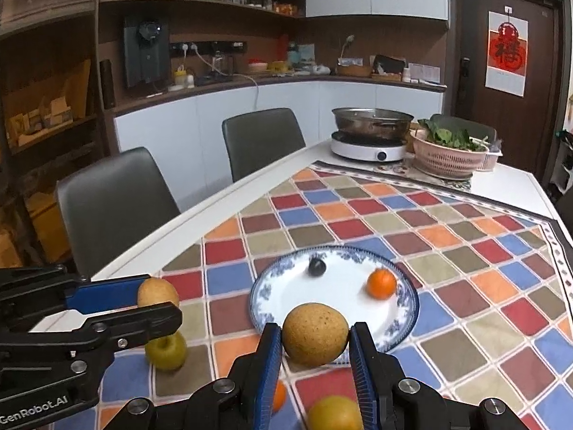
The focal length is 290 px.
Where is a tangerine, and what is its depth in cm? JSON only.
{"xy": [381, 283], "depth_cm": 36.5}
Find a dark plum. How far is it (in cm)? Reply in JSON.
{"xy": [317, 266], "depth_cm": 40.9}
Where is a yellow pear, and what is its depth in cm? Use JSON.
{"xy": [335, 420], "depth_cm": 20.5}
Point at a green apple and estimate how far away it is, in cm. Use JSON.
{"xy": [167, 352], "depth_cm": 26.3}
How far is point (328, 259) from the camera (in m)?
0.442
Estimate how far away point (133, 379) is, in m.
0.265
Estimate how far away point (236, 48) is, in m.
1.513
